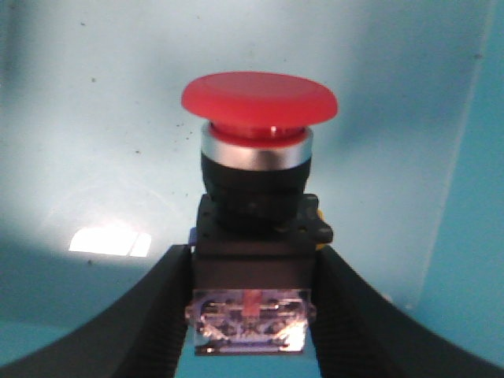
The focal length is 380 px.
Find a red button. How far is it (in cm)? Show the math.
Position in the image: (250, 105)
Edge pixels: (183, 105), (336, 105)
Span in the image = 336 - 183 = 153 px
Physical span: about 3.7 cm
Distance from the camera = focal length * physical span / span in the image = 380 * 3.7 / 153 = 9.2 cm
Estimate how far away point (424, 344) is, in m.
0.067
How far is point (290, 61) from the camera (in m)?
0.180
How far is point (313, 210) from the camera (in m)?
0.117
